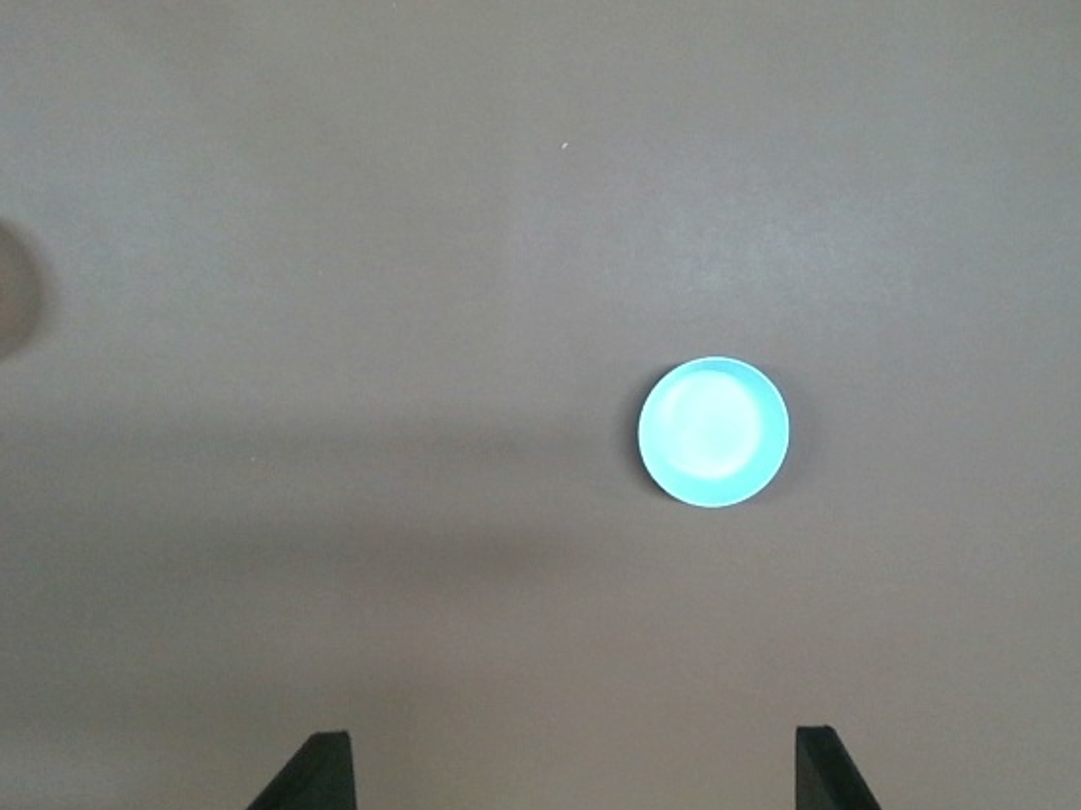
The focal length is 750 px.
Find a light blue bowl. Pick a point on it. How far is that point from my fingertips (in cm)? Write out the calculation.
Where the fingertips would meet: pixel (575, 741), depth: about 16.4 cm
Light blue bowl: pixel (711, 427), depth: about 63.9 cm
Forward = object depth - fingertip depth = 63.9 - 16.4 = 47.5 cm
Right of the fingertips: about 8.5 cm
Down from the fingertips: about -9.4 cm
Straight-line distance = sqrt(forward^2 + right^2 + down^2) = sqrt(47.5^2 + 8.5^2 + (-9.4)^2) = 49.2 cm
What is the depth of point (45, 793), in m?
0.71
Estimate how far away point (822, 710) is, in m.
0.69
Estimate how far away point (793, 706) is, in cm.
69.5
